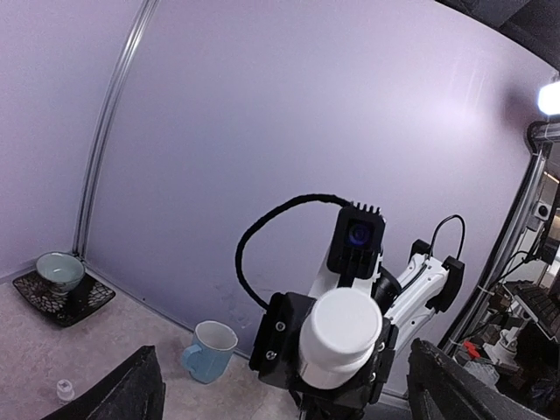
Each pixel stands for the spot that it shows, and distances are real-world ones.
If I drew a straight line from the spot at pixel (x=191, y=370) to the spot at pixel (x=61, y=350), how long would it be? Answer: 25.7 centimeters
how far past the spot at pixel (x=47, y=372) is the spot at pixel (x=61, y=350), depth-wise Answer: 6.0 centimeters
what is distance of the spot at pixel (x=345, y=208) to the camera Answer: 21.6 centimeters
Tell me the distance between the camera and the spot at pixel (x=386, y=36). Answer: 56.2 centimeters
Looking at this photo, is the spot at pixel (x=191, y=370) farther from the camera than the spot at pixel (x=97, y=279)? Answer: no
